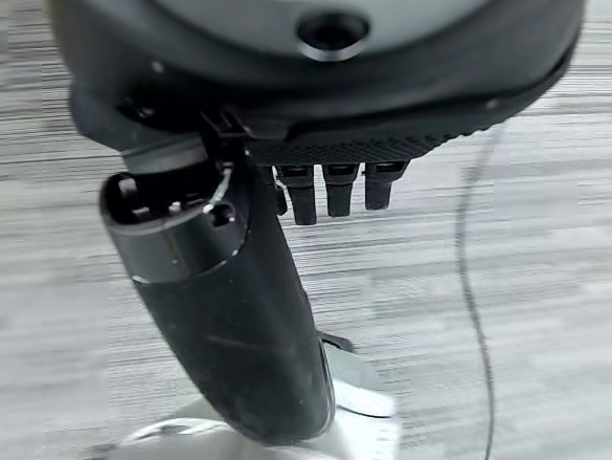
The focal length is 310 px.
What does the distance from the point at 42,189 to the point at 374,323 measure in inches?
26.07

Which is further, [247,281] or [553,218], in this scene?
[553,218]

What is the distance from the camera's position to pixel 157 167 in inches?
2.62

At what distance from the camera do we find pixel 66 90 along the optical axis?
0.609 metres

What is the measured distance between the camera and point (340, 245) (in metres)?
0.614

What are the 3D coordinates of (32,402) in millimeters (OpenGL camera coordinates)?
(-482, -305, -549)

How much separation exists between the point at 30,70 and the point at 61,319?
0.468m

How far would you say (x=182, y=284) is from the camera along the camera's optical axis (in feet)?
0.232

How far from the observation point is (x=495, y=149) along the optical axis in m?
0.649

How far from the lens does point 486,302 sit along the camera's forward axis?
614 mm

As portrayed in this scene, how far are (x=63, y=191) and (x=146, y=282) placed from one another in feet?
2.187

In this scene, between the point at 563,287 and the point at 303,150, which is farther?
the point at 563,287

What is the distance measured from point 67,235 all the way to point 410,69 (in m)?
0.696

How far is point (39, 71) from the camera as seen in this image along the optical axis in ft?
2.008

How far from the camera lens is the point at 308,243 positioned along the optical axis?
2.006 feet

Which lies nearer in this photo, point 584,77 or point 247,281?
point 247,281

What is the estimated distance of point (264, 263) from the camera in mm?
81

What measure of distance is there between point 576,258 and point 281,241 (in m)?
0.777

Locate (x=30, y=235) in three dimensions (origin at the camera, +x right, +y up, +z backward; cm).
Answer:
(-49.7, -1.0, -57.9)

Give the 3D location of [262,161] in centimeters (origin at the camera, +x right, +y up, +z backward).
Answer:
(-1.1, 1.7, -7.9)

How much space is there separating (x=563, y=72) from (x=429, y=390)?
653 millimetres
